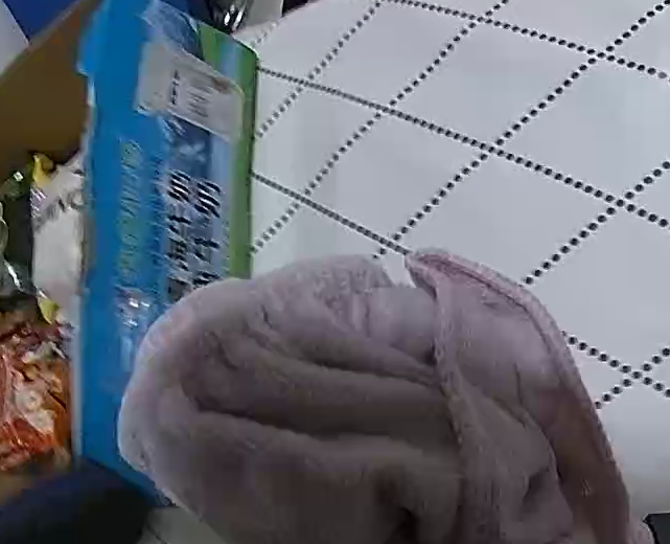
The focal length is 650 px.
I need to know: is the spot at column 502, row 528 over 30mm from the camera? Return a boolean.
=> true
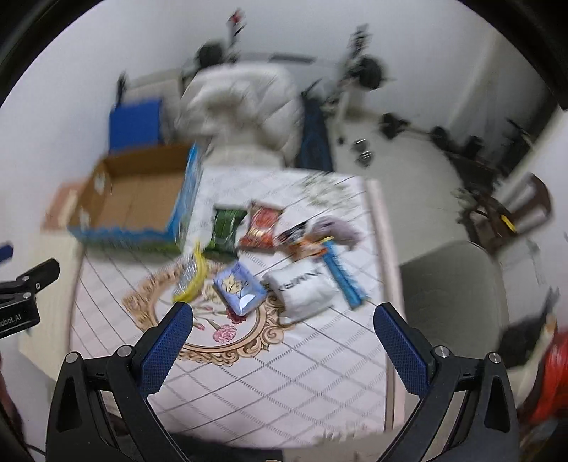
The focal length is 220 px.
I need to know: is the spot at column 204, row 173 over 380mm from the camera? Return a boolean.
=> true
